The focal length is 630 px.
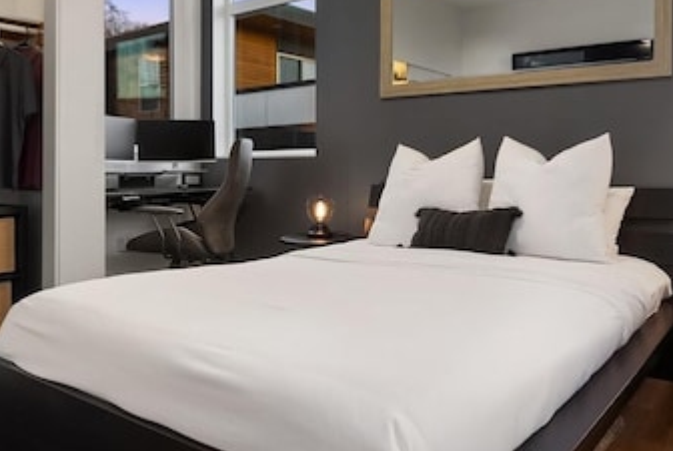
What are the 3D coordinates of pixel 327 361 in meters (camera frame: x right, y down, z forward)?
(-0.01, 0.27, 1.25)

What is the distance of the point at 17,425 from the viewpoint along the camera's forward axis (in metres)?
1.80

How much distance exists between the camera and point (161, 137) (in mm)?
4641

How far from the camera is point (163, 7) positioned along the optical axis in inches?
200

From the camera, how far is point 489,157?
346 cm

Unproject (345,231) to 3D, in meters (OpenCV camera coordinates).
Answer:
(0.07, 0.04, 4.24)

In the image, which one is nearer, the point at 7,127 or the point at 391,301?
the point at 391,301

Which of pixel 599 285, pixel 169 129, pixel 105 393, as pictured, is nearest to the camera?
pixel 105 393

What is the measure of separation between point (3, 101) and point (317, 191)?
1.94 m

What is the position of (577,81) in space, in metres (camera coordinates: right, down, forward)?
(1.24, -0.74, 3.12)

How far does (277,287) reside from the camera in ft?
6.57

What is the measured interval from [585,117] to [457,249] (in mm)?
1089

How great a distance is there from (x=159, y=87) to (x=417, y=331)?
420 centimetres

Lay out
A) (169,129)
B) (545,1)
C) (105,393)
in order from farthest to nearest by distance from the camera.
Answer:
(169,129) > (545,1) > (105,393)

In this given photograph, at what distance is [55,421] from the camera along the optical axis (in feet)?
5.41

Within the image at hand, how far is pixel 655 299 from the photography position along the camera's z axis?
2.36m

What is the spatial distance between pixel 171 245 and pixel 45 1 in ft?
4.97

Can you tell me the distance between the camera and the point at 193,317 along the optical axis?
1606 mm

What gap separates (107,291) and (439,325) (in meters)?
1.02

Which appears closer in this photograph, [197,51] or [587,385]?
[587,385]

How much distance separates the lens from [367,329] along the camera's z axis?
4.76ft

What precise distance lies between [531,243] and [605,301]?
2.45 feet

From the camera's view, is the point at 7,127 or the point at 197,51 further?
the point at 197,51
